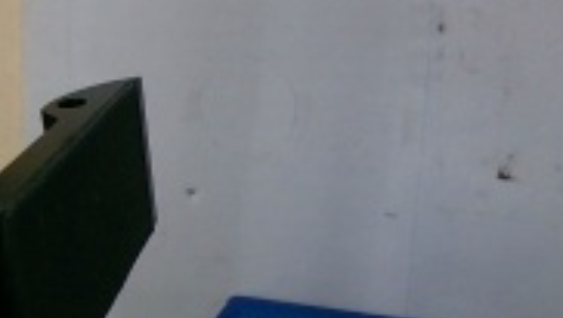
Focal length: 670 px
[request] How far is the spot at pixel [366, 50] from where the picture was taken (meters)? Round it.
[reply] 0.31
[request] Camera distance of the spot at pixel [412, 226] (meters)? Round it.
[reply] 0.32
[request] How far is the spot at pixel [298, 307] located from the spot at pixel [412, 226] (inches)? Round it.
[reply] 3
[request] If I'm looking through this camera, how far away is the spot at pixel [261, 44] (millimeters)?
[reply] 321
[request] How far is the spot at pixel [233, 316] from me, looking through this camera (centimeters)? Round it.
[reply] 33
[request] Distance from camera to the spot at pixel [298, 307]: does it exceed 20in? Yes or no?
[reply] no
